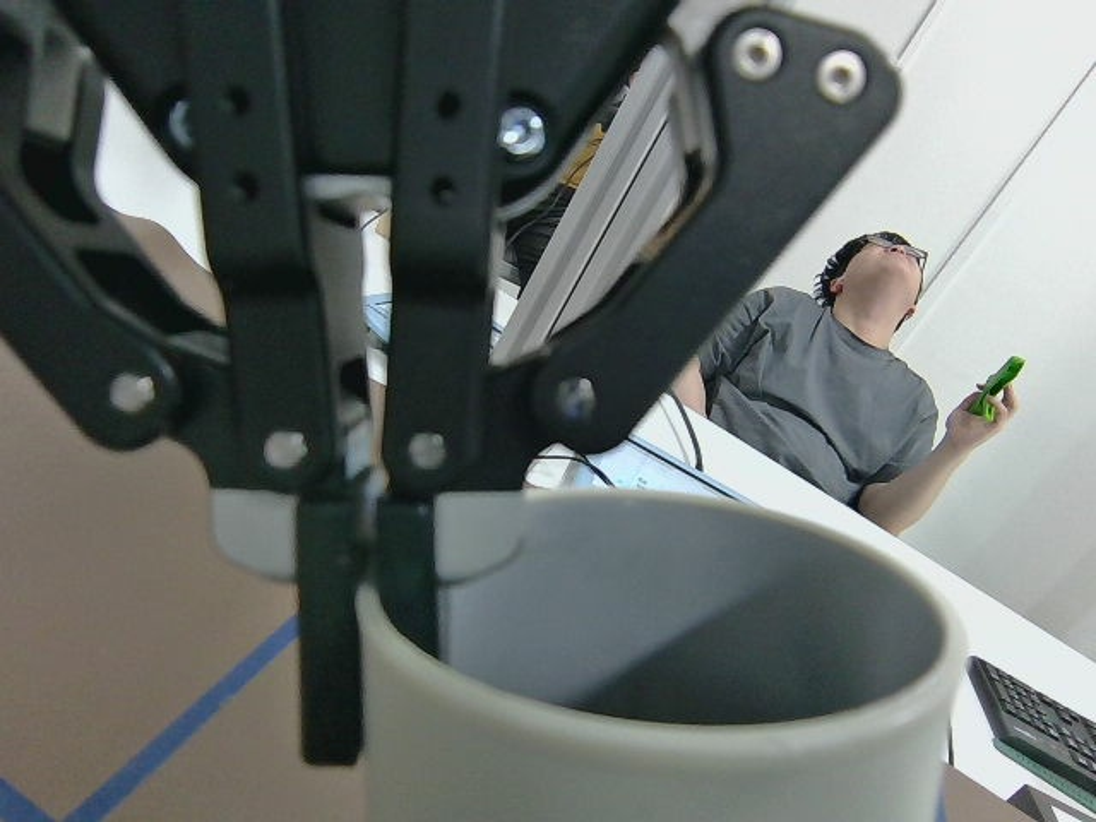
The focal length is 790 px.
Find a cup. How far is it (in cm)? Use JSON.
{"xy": [675, 658], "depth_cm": 16.0}
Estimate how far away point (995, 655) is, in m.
1.055
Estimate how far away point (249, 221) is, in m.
0.096
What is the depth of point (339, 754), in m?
0.117
